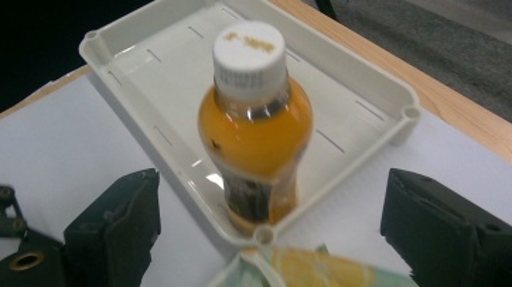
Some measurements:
**Question:** What does the wide white cap measure across?
**Answer:** 0.031 m

**Question:** How much is the width of the bottle?
**Answer:** 0.060 m

**Question:** Please report the distance between the lens and the white tray.
**Answer:** 0.388 m

